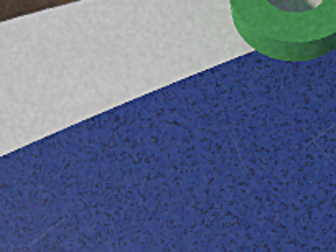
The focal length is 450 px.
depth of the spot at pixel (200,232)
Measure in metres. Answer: 0.193 m.
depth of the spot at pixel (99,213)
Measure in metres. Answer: 0.205 m.
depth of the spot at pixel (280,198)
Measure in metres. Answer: 0.190 m.
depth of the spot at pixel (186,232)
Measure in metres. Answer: 0.194 m.
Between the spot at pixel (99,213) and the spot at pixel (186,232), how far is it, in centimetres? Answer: Close to 4.2 cm.
